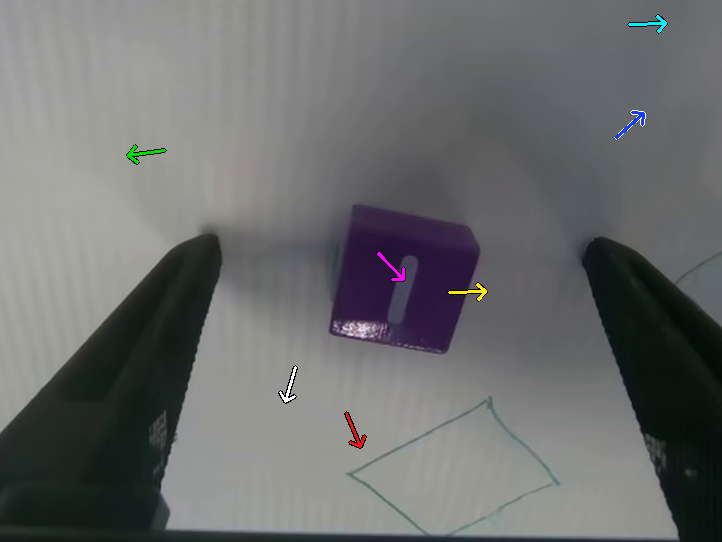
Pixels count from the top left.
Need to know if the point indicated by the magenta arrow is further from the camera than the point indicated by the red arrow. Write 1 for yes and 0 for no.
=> 0
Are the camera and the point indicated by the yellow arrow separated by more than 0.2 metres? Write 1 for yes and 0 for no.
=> 0
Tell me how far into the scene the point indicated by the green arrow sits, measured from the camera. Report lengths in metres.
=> It's about 0.11 metres away.
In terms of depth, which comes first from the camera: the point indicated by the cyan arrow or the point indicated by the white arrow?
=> The nearer one is the point indicated by the cyan arrow.
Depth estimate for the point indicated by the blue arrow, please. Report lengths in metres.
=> Depth: 0.11 metres.
